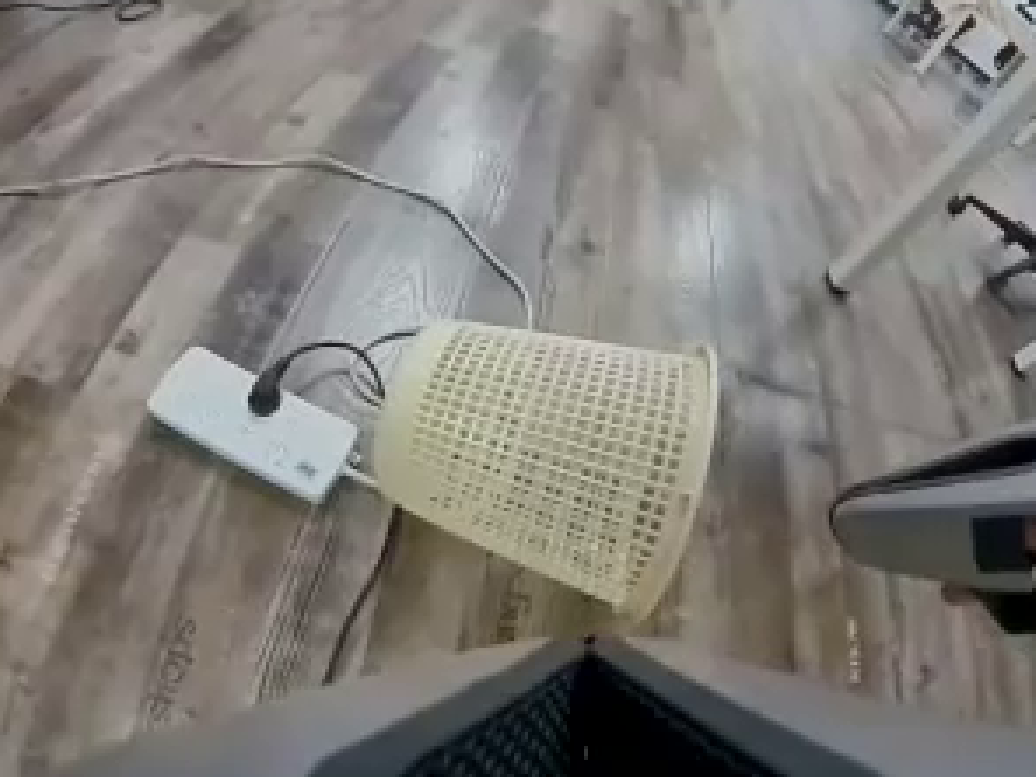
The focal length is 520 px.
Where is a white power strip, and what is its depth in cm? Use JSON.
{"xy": [243, 421], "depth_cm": 49.4}
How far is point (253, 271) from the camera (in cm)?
60.9
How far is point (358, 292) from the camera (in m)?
0.650
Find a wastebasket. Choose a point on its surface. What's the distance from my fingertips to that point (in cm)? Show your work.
Where the fingertips would meet: at (618, 630), depth ≈ 11.0 cm
Wastebasket: at (544, 453), depth ≈ 40.3 cm
Forward = object depth − fingertip depth = 40.3 − 11.0 = 29.3 cm
Right of the fingertips ≈ -3.8 cm
Down from the fingertips ≈ -0.3 cm
Distance = √(forward² + right² + down²) = √(29.3² + (-3.8)² + (-0.3)²) = 29.5 cm
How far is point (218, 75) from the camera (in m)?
0.760
